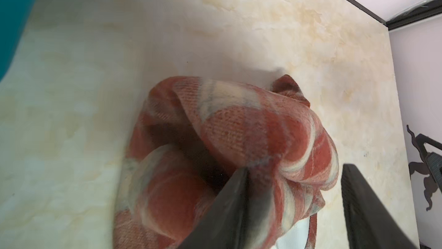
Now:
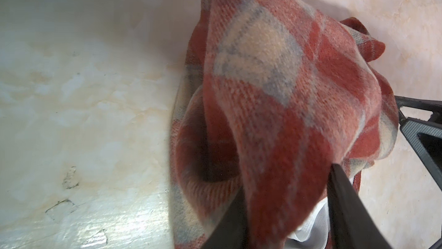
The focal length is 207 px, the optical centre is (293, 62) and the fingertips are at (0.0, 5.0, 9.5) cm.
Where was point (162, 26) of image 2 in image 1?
[98, 129]
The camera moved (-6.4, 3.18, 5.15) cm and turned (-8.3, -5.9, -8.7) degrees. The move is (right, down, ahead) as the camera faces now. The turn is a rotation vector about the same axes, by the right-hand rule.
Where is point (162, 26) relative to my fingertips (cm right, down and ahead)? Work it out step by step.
In image 1: (98, 129)
Lens distortion: small, but non-square pixels can throw off triangulation
Depth ≈ 18.1 cm
Right of the camera ≈ -11.4 cm
Down from the camera ≈ -3.0 cm
Offset = (right, down, depth) - fingertips = (-11.4, -3.0, 18.1) - (0.0, 5.0, 9.5) = (-11.4, -8.0, 8.6) cm
If I closed now, would that point be between the fingertips? no
